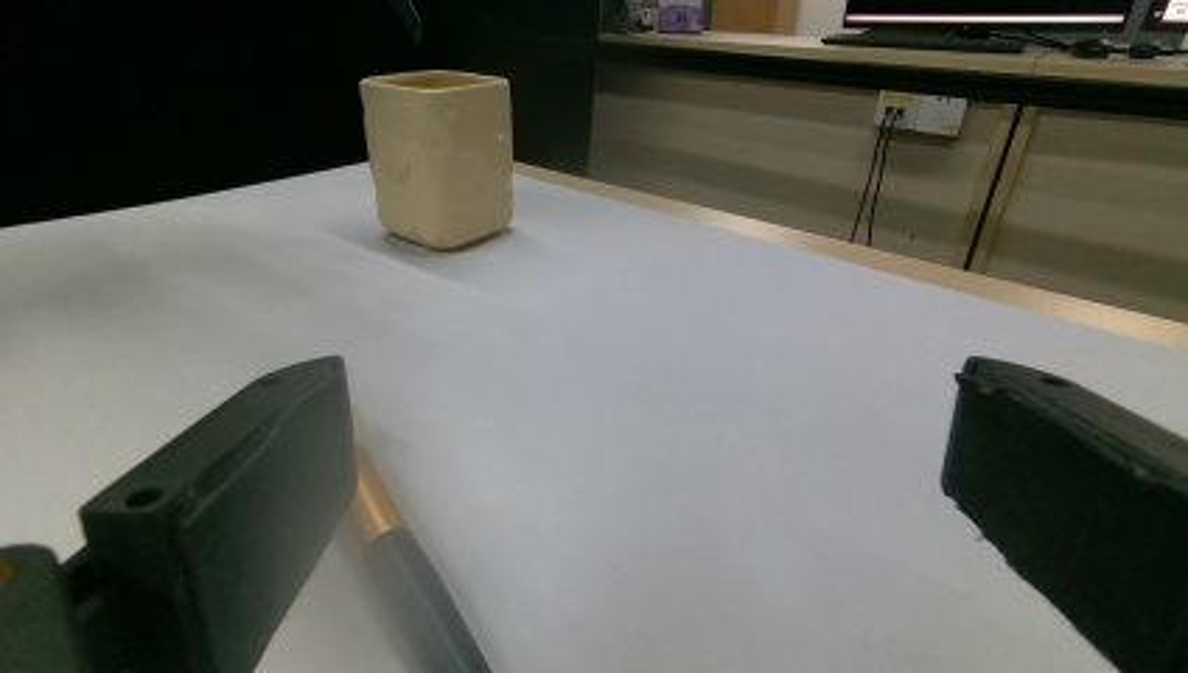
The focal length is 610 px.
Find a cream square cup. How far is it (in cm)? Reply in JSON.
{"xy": [435, 110], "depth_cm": 37.9}
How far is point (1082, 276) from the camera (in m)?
1.265
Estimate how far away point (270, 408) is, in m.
0.072
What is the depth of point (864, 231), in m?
1.463
